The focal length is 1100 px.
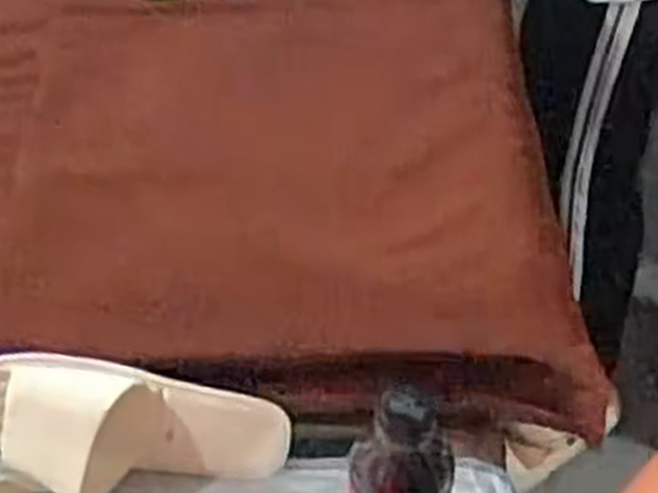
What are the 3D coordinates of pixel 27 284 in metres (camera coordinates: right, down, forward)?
(-0.220, 0.027, 0.813)

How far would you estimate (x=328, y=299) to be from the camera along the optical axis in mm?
846

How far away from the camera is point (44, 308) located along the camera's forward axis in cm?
81.4

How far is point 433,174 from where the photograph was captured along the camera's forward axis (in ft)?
2.817

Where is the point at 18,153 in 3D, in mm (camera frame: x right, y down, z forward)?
(-242, -73, 865)

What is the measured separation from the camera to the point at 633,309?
1.651m

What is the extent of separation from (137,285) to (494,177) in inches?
11.38

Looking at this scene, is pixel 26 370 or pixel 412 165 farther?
pixel 412 165

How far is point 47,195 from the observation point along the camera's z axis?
840 millimetres

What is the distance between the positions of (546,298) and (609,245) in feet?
2.567

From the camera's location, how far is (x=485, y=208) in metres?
0.862

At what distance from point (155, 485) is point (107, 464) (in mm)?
40

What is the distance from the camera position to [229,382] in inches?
31.17

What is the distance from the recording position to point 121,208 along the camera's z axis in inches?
32.53

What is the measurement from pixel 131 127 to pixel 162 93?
0.037m

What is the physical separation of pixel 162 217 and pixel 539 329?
0.306 metres

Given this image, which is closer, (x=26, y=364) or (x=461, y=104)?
(x=26, y=364)

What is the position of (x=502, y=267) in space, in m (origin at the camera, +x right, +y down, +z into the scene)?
(0.137, 0.016, 0.859)

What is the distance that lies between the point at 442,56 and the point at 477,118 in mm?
58

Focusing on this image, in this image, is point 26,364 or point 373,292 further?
point 373,292

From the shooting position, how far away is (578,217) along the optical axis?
50.11 inches
